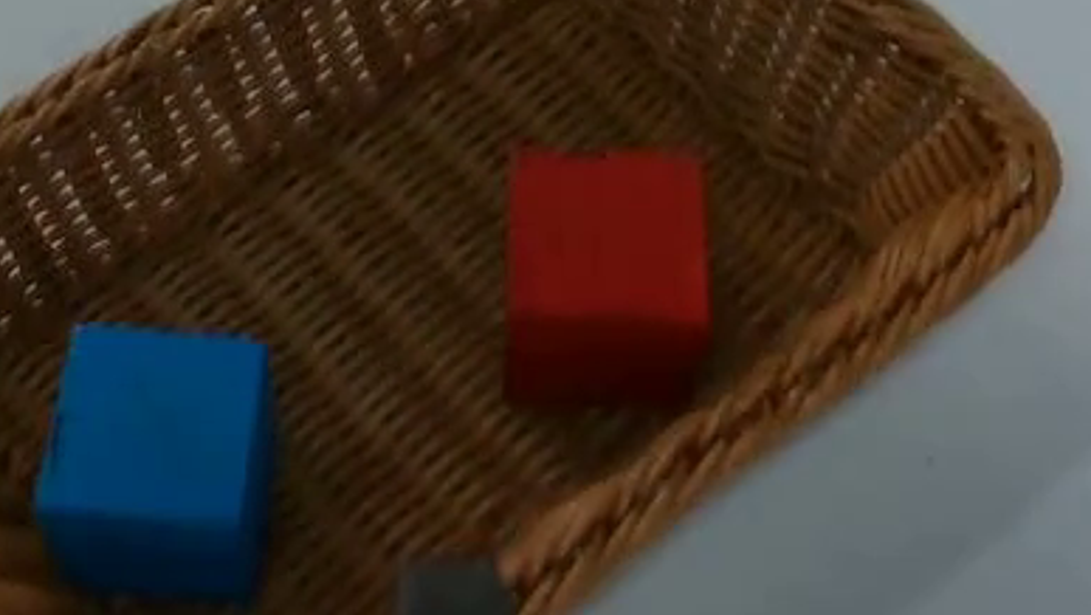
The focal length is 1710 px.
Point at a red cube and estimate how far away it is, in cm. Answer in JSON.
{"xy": [604, 272], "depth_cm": 42.7}
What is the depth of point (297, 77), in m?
0.51
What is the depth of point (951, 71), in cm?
44.9
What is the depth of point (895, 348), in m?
0.41
